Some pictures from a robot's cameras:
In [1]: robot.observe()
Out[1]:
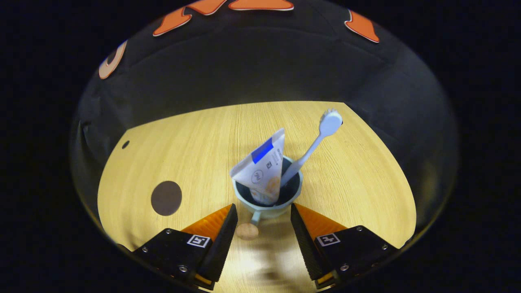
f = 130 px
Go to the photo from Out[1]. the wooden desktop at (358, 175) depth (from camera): 21.5 cm
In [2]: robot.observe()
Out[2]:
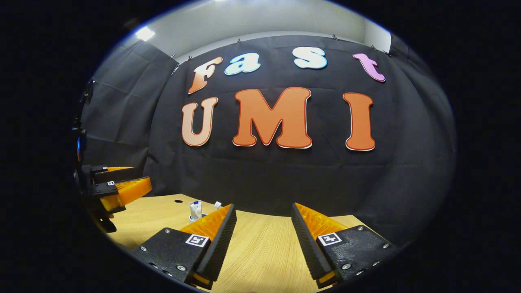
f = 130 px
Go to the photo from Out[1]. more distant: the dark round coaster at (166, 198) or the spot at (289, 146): the spot at (289, 146)
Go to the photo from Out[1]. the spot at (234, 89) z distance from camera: 38.6 cm
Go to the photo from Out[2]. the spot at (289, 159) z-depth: 54.5 cm
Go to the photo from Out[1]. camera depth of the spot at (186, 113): 44.8 cm
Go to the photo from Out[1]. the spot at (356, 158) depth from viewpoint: 24.9 cm
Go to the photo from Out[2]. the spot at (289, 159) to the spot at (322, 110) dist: 28.1 cm
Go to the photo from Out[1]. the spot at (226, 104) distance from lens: 43.9 cm
